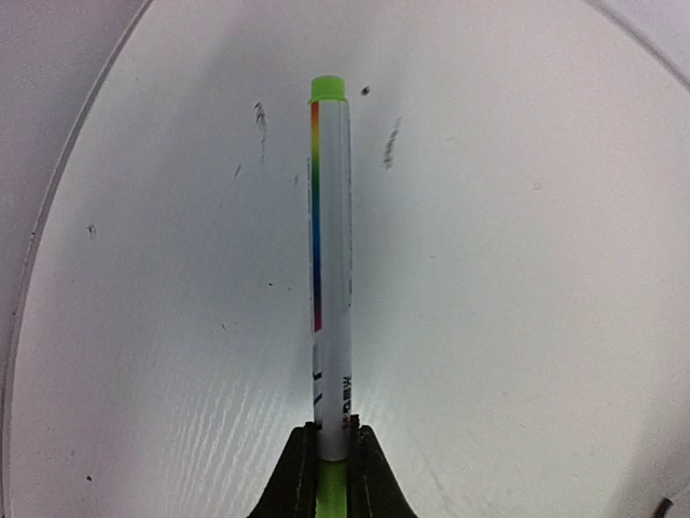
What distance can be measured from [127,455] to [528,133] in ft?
0.917

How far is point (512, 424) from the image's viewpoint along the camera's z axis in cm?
17.1

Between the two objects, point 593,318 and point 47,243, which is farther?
point 593,318

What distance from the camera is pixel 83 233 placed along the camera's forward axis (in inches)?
6.03

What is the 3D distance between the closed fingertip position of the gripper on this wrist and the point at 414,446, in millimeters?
93

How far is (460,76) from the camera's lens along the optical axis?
0.180m

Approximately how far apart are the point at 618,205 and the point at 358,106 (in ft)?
0.582

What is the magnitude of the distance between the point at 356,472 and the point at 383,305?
10.2 cm

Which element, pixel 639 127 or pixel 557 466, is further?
pixel 639 127

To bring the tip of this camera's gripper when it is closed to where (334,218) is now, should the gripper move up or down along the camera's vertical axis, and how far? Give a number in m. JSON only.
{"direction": "up", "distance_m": 0.059}

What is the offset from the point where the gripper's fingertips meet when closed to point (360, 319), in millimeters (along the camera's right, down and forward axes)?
(11, -21, 72)

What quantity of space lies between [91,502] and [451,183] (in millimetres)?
266

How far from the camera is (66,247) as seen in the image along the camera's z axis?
152 millimetres

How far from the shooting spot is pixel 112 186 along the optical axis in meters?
0.156

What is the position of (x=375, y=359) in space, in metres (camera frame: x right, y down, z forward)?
(0.018, 0.050, 0.165)

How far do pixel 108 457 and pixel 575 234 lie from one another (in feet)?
0.939

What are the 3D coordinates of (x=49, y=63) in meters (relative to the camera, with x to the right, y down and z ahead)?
(-0.133, -0.088, 0.119)

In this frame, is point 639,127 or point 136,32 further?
point 639,127

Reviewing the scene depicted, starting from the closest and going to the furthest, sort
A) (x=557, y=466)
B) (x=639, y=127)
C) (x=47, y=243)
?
1. (x=47, y=243)
2. (x=557, y=466)
3. (x=639, y=127)

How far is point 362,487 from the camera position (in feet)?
0.209

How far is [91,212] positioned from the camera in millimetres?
154

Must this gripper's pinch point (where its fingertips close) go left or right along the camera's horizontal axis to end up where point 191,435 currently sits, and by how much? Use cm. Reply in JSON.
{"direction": "left", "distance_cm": 7.0}

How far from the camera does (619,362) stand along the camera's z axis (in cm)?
18.2

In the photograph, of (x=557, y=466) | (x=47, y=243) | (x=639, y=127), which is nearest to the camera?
(x=47, y=243)

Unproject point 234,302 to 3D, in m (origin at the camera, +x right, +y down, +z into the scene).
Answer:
(-0.046, 0.023, 0.160)

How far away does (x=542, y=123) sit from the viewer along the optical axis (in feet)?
0.604

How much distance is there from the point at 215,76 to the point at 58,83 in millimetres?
82
